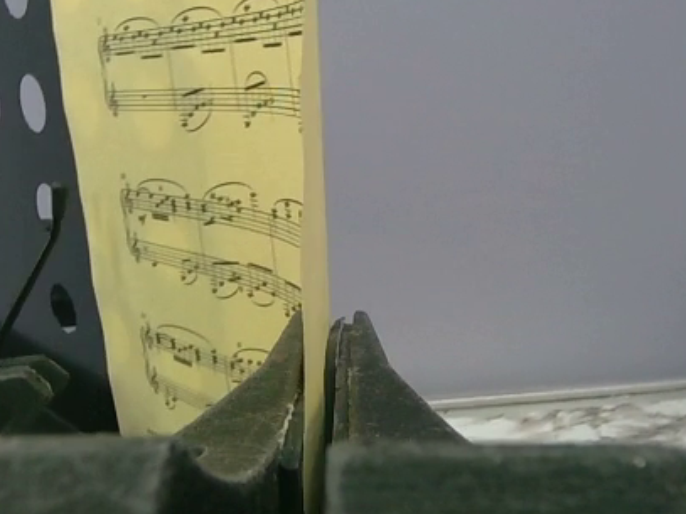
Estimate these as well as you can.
Input: Need depth of the spot at <401, 53> from the camera.
Output: 610 mm
Input: How far off is the spot at <649, 358> from whoever took this picture?
Output: 796 mm
Input: How far from the camera would you say the spot at <619, 420> is?
Output: 776 mm
Input: depth from camera for the spot at <376, 476>
Output: 33 mm
Input: the spot at <225, 442> vs the spot at <535, 149>, which is further away
Output: The spot at <535, 149>
Input: Estimate the camera's range to the spot at <575, 373>.
Output: 829 mm
Input: How far is the spot at <401, 53> to the spot at <619, 420>?
Output: 500 mm
